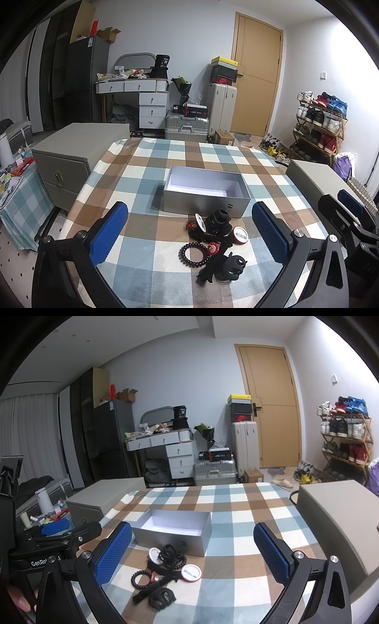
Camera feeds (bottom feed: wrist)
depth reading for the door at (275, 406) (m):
1.79
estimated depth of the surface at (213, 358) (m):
1.67
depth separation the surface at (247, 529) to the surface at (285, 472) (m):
1.50
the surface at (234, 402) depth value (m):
1.56
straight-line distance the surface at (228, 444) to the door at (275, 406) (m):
1.00
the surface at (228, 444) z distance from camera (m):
2.12
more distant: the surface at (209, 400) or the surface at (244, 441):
surface at (209, 400)
